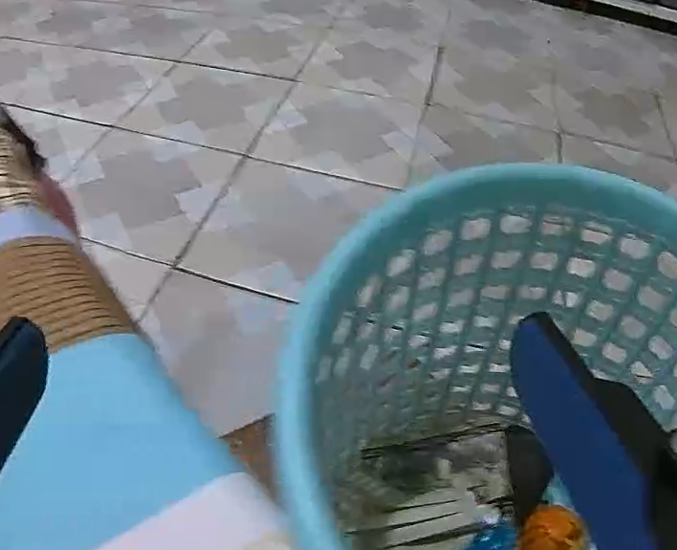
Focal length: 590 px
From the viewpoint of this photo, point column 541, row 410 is 102 mm away.
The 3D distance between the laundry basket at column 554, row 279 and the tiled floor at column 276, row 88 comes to 1066 mm.
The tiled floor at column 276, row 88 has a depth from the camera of 1263 mm.
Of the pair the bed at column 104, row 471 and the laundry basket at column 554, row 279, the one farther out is the laundry basket.
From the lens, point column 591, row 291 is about 314 mm away.
